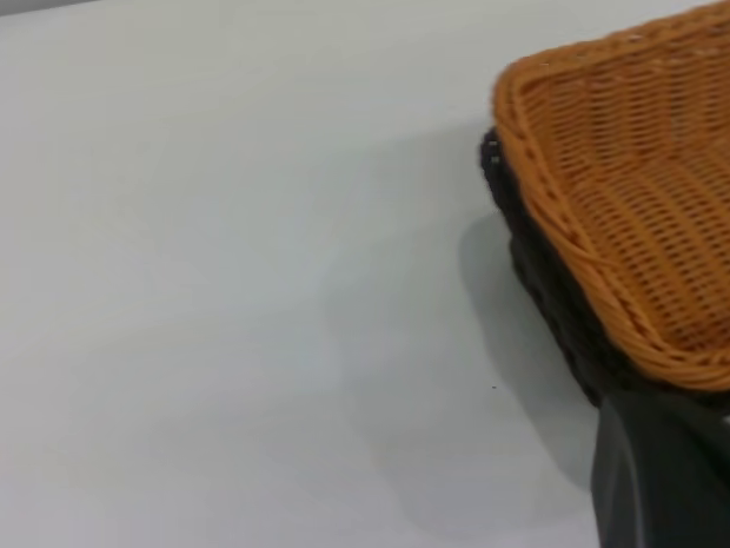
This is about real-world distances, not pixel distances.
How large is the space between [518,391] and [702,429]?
35.9 cm

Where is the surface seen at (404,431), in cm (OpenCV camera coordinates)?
(2.5, 9.8, 44.8)

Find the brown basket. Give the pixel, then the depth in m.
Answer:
[646, 190], 0.522 m

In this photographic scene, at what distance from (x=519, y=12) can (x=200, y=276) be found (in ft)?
1.219

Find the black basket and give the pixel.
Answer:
(546, 298)

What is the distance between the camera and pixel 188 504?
16.90 inches

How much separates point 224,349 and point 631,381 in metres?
0.255

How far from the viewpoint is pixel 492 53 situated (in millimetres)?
622

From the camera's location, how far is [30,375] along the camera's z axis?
0.477 metres

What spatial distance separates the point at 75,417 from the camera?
461mm

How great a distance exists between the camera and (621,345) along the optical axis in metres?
0.369

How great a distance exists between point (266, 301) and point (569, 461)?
0.223m

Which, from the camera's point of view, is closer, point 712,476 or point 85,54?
point 712,476

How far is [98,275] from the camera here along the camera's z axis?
516mm

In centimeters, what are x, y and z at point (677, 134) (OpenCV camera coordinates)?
(23.1, -10.3, 53.5)

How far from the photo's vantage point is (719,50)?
1.659ft

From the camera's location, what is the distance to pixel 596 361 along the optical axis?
0.405m

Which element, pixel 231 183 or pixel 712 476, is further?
pixel 231 183

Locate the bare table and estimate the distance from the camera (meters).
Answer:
(227, 285), 0.508 meters
